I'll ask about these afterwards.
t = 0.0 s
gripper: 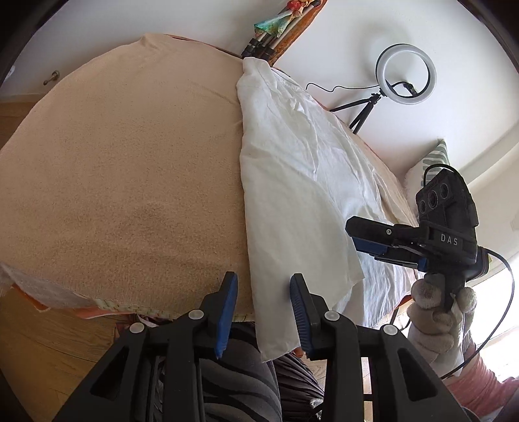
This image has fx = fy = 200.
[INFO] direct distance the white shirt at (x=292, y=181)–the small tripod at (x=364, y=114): 0.624 m.
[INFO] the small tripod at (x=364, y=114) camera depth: 0.574 m.
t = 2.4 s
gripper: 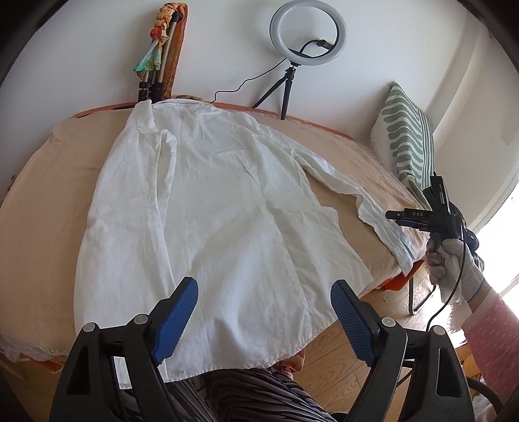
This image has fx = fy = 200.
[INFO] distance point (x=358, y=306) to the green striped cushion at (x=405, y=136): 0.971 m.
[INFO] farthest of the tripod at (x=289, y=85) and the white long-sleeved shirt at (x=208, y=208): The tripod.
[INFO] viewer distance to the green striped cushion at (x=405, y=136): 0.678 m.
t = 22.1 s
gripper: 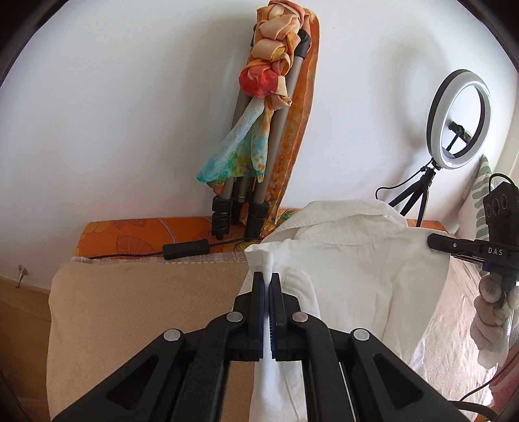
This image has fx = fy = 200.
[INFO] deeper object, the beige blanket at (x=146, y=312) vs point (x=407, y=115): Point (x=407, y=115).
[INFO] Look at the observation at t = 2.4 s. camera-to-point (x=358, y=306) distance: 0.080 m.
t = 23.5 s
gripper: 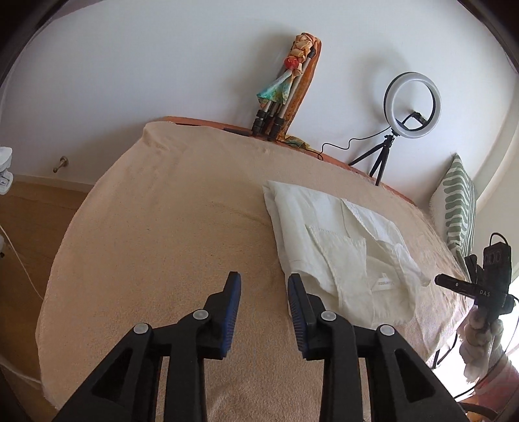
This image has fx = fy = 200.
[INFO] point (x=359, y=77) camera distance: 0.433 m.
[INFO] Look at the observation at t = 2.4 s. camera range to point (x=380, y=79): 0.628 m.
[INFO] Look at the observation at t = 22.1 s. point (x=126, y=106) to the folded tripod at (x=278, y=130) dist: 0.199 m.
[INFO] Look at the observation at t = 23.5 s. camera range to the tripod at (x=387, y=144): 0.566 m.
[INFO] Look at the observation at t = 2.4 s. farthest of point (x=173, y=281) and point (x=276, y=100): Point (x=276, y=100).
